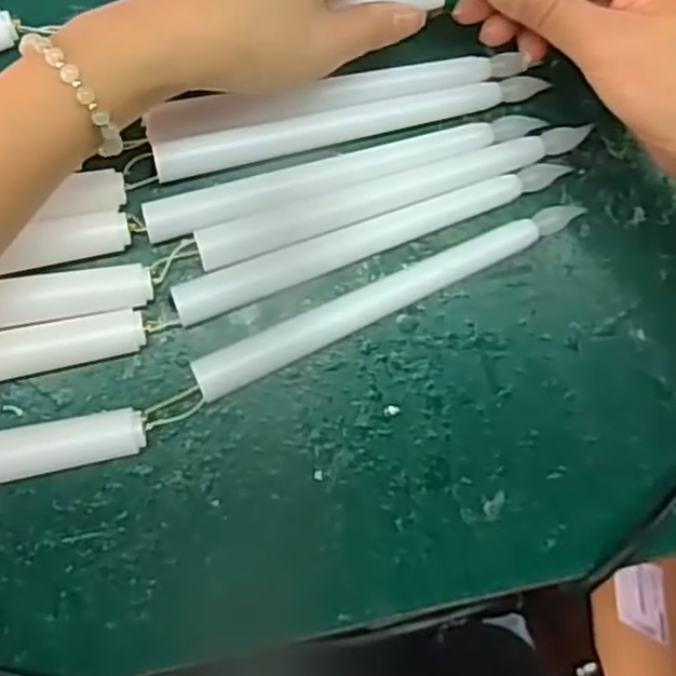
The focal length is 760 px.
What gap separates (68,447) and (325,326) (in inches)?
4.32

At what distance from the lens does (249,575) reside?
31.5 cm

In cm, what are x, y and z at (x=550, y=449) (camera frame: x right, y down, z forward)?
(8.1, 4.0, 33.2)

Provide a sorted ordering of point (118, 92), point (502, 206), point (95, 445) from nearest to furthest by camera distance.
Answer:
point (118, 92) < point (95, 445) < point (502, 206)

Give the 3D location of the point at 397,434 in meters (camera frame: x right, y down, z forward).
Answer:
(0.022, 0.035, 0.324)

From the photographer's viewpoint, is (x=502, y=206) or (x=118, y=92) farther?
(x=502, y=206)

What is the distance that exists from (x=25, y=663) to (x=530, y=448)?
209 millimetres

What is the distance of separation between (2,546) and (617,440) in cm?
24.4

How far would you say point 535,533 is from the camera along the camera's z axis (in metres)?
0.329

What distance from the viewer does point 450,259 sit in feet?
1.054

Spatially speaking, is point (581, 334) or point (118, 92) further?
point (581, 334)

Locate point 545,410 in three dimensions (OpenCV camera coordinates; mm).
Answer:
(80, 25, 333)

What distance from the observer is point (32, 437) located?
0.291m

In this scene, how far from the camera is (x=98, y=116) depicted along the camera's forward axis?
0.227m

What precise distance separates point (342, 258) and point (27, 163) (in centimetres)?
13.8

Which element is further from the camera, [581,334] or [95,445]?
[581,334]

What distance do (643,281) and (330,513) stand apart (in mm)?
161

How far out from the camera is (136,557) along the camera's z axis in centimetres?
30.9

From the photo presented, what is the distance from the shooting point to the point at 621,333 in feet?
1.112

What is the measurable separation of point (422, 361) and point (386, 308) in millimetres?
26

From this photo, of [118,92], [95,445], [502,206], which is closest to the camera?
[118,92]

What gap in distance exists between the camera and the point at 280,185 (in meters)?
0.313

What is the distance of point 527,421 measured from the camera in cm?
33.2
